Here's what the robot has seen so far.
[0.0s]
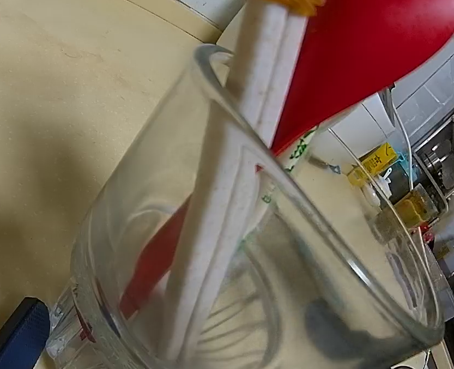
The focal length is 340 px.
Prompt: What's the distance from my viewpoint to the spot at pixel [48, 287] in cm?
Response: 14.7

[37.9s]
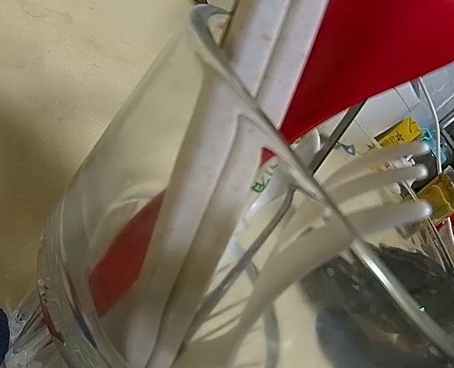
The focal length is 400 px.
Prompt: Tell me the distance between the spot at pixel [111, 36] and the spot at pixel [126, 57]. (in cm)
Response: 2.9

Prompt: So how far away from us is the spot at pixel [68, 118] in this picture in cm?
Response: 20.2

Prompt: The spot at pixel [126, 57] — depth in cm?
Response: 29.9

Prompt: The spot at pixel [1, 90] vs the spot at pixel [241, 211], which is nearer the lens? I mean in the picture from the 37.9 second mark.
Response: spot at pixel [241, 211]

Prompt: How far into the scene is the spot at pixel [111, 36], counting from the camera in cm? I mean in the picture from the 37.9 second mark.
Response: 30.7

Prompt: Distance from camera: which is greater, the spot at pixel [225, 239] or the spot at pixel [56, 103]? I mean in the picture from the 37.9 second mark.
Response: spot at pixel [56, 103]

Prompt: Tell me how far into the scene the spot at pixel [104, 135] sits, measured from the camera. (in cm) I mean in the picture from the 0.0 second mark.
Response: 26.1

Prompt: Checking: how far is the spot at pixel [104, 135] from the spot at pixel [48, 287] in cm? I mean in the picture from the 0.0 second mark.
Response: 14.7

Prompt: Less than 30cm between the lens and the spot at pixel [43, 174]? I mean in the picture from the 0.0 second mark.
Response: Yes.

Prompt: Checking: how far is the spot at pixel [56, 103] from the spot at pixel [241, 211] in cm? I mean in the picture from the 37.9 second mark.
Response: 18.5

